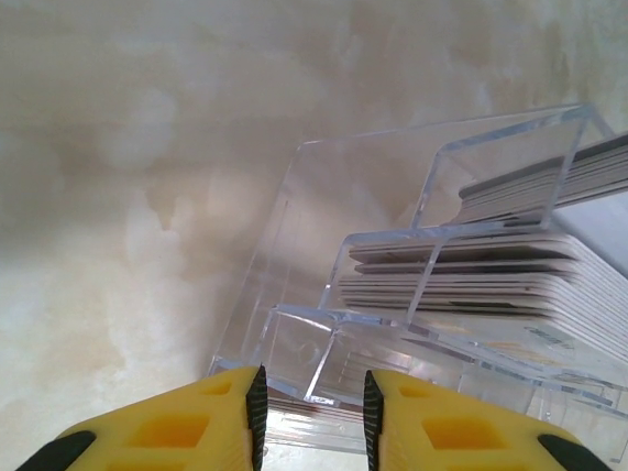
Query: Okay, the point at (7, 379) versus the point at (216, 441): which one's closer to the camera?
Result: the point at (216, 441)
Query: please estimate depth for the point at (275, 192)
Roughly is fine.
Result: 15cm
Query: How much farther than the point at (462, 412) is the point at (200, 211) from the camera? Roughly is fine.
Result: 7cm
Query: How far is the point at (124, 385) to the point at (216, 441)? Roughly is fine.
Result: 8cm
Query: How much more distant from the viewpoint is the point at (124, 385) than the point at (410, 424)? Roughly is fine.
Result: 6cm
